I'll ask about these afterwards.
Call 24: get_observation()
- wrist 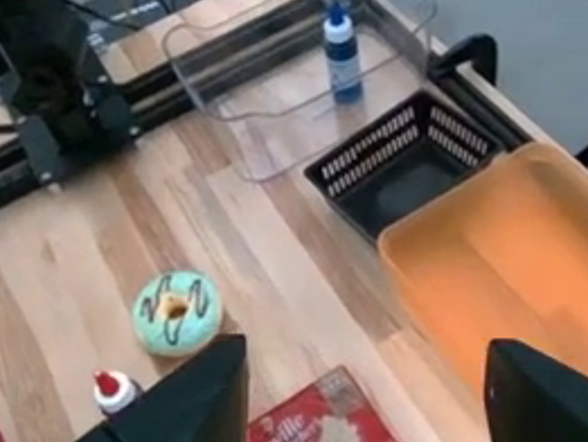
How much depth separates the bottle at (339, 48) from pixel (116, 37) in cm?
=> Around 25.1 cm, I think.
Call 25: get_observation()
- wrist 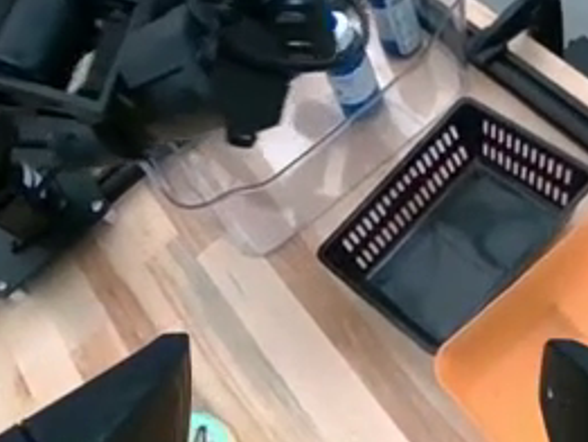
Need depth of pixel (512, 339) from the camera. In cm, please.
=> Maybe 47.2 cm.
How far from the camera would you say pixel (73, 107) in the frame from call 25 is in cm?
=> 38.7 cm, roughly.
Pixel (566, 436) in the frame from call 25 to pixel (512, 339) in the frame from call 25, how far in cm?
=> Best guess: 39.4 cm.
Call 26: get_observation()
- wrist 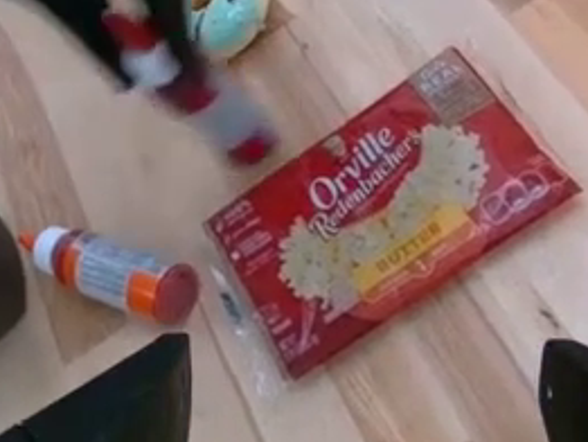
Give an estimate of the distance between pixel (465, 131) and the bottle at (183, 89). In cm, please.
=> Looks like 13.7 cm.
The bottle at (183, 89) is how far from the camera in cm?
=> The camera is 33.9 cm from the bottle at (183, 89).
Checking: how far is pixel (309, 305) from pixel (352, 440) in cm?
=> Just about 6.7 cm.
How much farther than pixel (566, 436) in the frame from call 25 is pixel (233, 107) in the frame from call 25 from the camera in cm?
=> 28.4 cm farther.
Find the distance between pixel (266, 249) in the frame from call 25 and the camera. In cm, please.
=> Pixel (266, 249) in the frame from call 25 sits about 57.7 cm away.
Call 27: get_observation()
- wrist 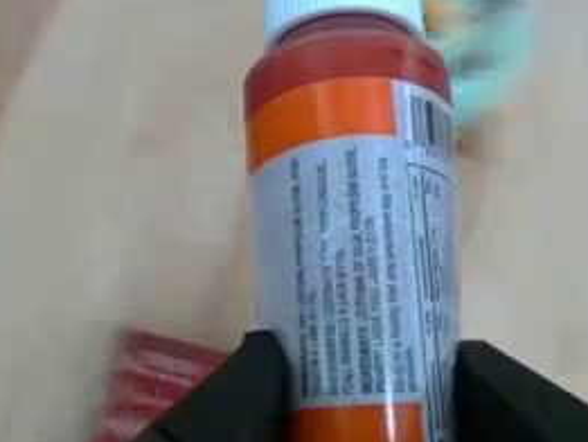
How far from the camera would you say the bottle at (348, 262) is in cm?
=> It's 10.0 cm away.
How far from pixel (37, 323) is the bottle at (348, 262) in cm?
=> About 16.6 cm apart.
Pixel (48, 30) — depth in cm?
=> Depth: 27.5 cm.
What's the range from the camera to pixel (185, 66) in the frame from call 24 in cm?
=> The depth is 88.4 cm.
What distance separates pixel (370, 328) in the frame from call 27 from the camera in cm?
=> About 9.7 cm.
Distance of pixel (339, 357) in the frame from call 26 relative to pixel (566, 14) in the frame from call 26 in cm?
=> I get 21.3 cm.
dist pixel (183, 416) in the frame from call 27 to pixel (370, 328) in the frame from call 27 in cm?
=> Roughly 3.0 cm in a straight line.
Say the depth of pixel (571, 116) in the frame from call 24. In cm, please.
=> Roughly 185.5 cm from the viewpoint.
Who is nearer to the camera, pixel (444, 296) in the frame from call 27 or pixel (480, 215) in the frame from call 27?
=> Pixel (444, 296) in the frame from call 27, I think.
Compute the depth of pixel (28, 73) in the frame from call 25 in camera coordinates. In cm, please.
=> The camera is 38.1 cm from pixel (28, 73) in the frame from call 25.
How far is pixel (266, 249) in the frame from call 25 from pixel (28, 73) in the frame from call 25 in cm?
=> That's roughly 24.8 cm.
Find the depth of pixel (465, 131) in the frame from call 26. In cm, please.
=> The depth is 36.1 cm.
